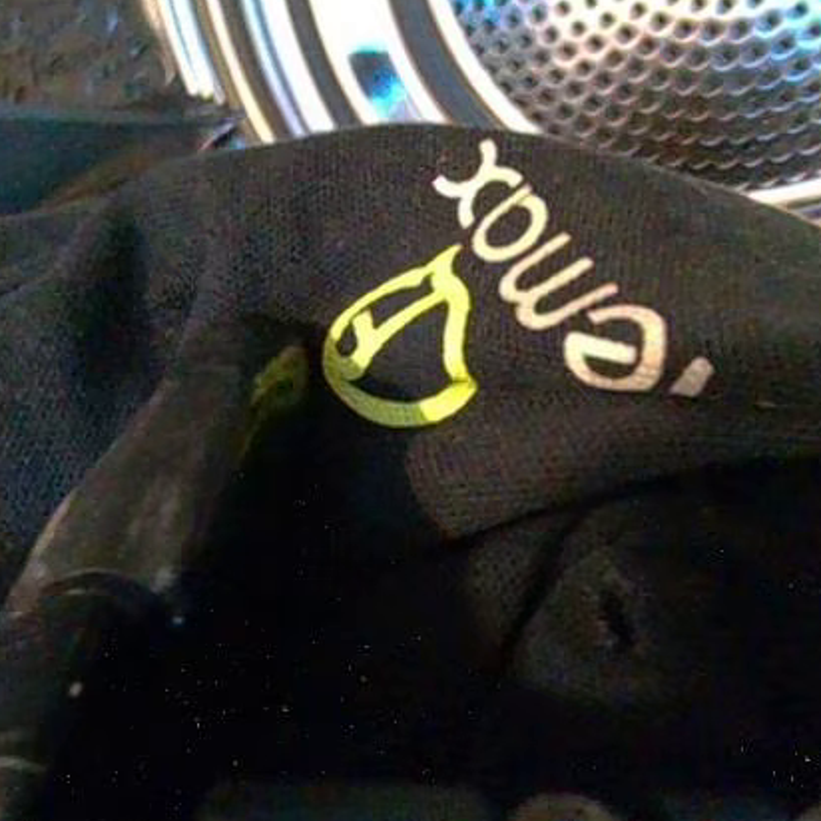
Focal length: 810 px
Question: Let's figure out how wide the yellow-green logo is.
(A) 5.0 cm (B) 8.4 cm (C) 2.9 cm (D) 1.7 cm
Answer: (D) 1.7 cm

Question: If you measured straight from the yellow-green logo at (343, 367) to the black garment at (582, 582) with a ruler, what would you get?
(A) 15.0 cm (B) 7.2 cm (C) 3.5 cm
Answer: (C) 3.5 cm

